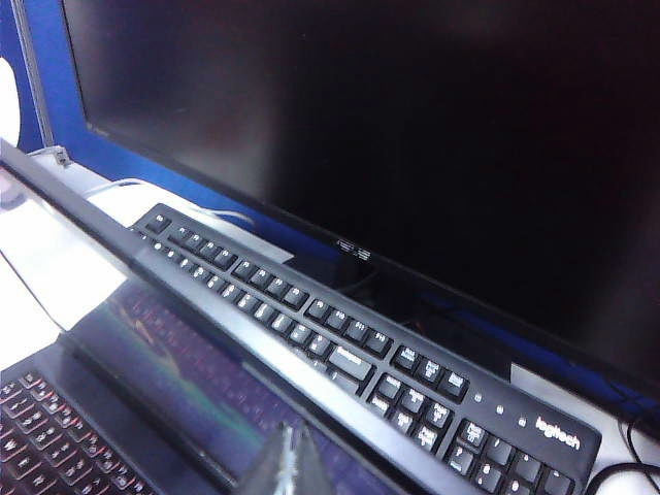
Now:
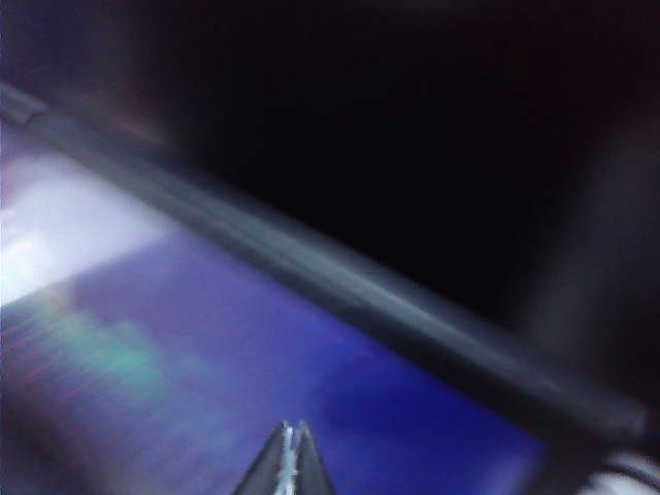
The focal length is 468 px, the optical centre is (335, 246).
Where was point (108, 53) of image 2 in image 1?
[255, 98]
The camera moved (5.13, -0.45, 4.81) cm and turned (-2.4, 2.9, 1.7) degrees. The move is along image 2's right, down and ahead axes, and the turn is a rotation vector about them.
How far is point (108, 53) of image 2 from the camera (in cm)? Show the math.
Same point in image 1: (255, 98)
Lens distortion: small
Corrected for the turn = (255, 98) rotated by (2.4, -2.9, -1.7) degrees = (224, 77)
Parallax in x = 224 - 108 = 116 px
Pixels from centre = 224 - 335 = -111 px
Depth = (focal length · move right - pixels from centre · move ahead) / parallax = (468 · 5.13 - (-111) · 4.81) / 116 = (2400.84 - (-533.91)) / 116 = 2934.75 / 116 = 25.3 cm
